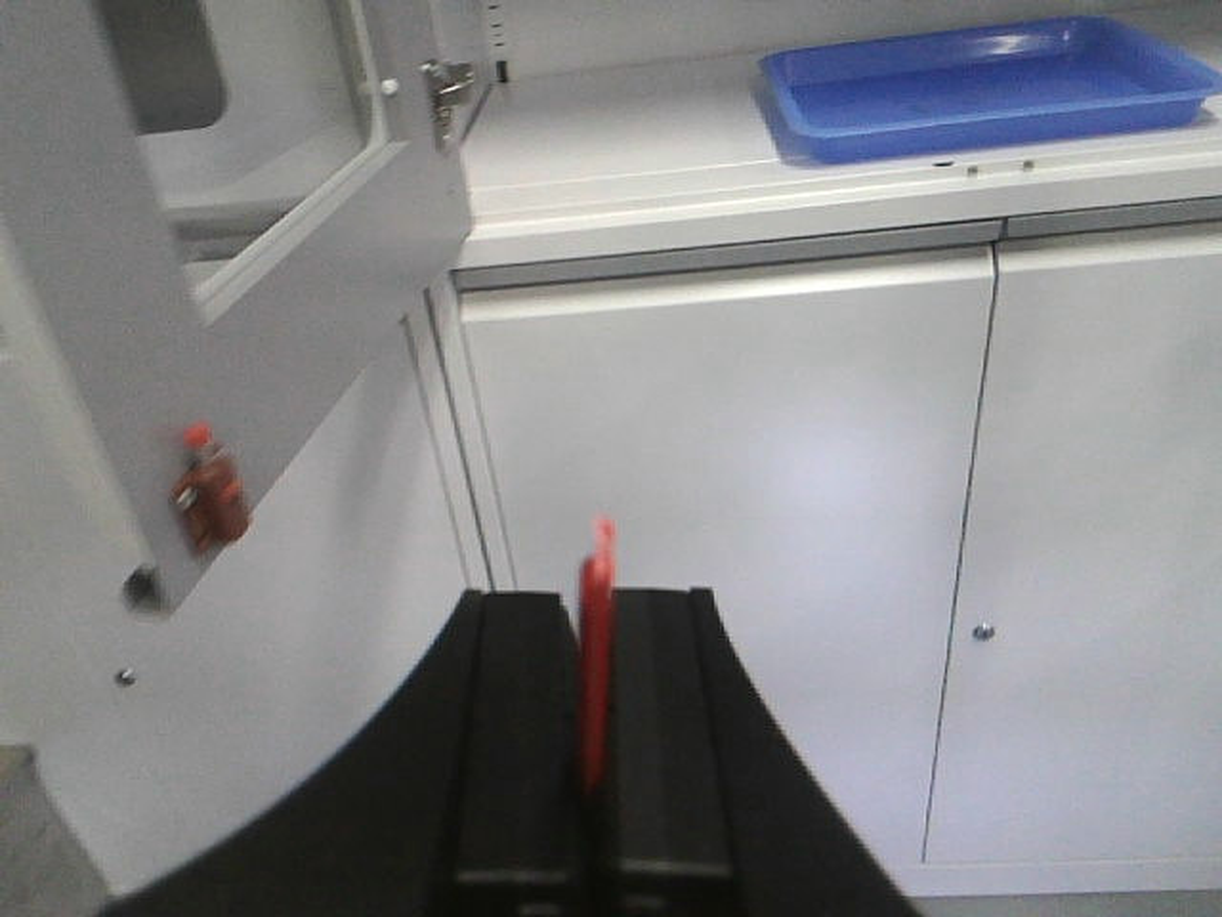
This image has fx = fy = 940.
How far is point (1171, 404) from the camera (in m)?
0.760
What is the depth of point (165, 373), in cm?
37.2
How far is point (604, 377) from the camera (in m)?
0.773
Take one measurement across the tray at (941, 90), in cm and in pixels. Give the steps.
True size ≈ 32.4 cm
Opposite edges: (780, 107), (1202, 63)
Size in the image = √((1202 − 780)² + (107 − 63)²) = 424 px
